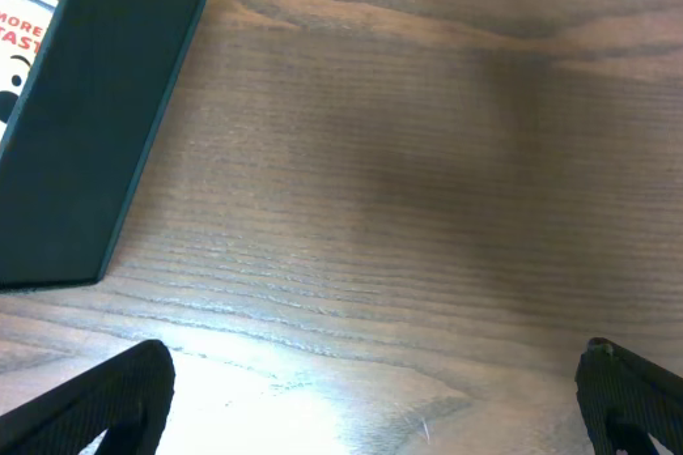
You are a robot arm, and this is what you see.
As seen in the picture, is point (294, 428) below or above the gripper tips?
below

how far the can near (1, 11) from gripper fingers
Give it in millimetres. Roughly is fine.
176mm

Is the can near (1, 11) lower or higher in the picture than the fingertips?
higher

